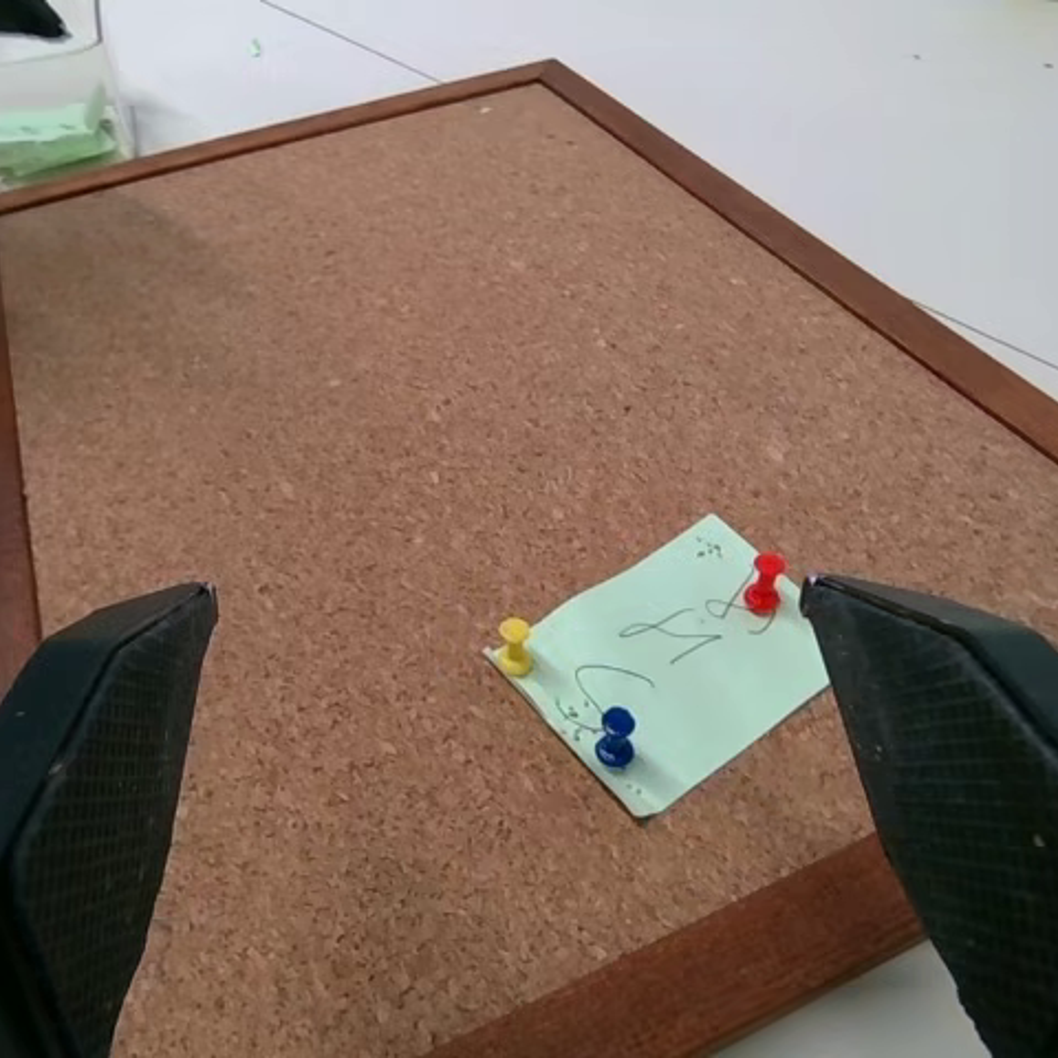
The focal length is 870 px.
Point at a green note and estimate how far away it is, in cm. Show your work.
Position in the image: (679, 662)
Opposite edges: (611, 578), (742, 752)
Size in the image = √((742 - 611)² + (752 - 578)²) = 218 px
Real size ≈ 5.0 cm
Depth = focal length × real size / size in the image = 870 × 5.0 / 218 = 20.0 cm
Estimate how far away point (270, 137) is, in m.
0.387
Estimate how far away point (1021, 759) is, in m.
0.066
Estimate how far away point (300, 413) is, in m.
0.259
